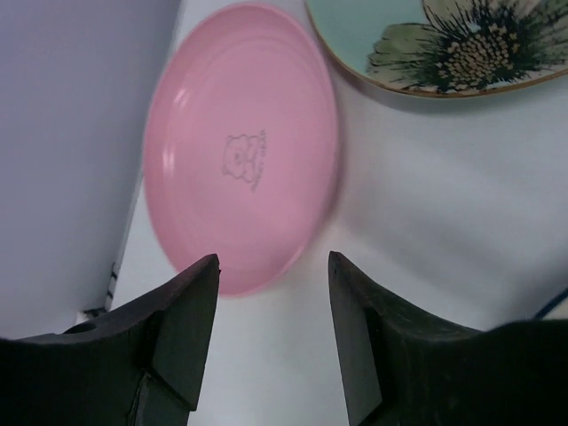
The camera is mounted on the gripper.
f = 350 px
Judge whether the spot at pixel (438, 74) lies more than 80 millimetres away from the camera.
Yes.
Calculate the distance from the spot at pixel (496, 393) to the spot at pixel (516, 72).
153 millimetres.
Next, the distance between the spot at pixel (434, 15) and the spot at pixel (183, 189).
236 millimetres.
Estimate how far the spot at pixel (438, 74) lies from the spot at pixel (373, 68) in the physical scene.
35 millimetres.
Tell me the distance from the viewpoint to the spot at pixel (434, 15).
173 millimetres.
